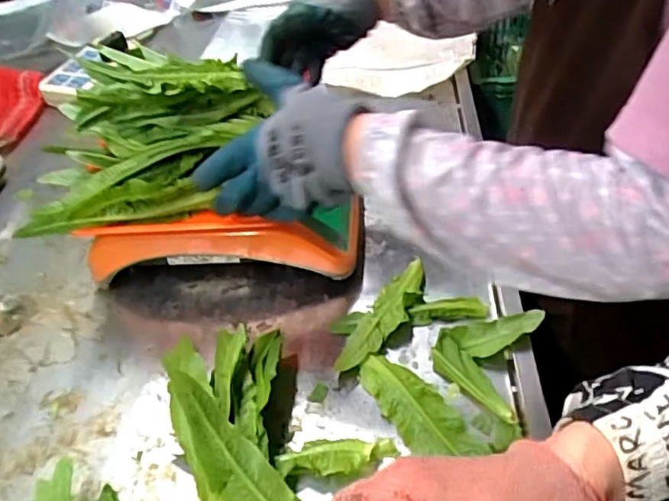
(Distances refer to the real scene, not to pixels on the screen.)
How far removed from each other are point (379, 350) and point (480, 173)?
0.249m

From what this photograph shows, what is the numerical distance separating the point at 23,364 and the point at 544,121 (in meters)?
0.551

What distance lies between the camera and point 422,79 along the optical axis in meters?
0.910

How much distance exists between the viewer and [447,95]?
83.2 cm

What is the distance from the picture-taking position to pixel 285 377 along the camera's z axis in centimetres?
54.4

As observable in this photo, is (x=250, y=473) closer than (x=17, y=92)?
Yes

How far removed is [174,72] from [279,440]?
337 mm

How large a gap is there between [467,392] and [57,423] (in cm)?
37.4

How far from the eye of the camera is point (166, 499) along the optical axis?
0.473 meters

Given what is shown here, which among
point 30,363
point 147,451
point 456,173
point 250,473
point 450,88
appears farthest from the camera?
point 450,88

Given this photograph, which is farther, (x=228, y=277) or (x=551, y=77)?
(x=228, y=277)

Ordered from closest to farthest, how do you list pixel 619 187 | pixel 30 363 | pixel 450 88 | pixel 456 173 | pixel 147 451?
pixel 619 187 → pixel 456 173 → pixel 147 451 → pixel 30 363 → pixel 450 88

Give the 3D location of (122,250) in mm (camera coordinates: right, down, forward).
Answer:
(-214, 0, 578)

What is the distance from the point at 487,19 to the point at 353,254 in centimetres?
31.0

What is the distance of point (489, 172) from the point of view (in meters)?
0.362

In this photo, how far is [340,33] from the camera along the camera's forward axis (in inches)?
24.03

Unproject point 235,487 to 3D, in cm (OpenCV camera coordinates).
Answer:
(-7.5, 18.0, 43.5)

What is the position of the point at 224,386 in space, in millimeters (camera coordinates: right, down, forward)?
(-95, 117, 492)

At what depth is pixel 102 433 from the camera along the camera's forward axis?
1.695 ft

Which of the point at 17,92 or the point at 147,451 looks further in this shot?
the point at 17,92

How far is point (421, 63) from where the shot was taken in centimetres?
89.0

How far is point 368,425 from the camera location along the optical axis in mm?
503

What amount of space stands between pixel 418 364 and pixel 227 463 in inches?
7.81
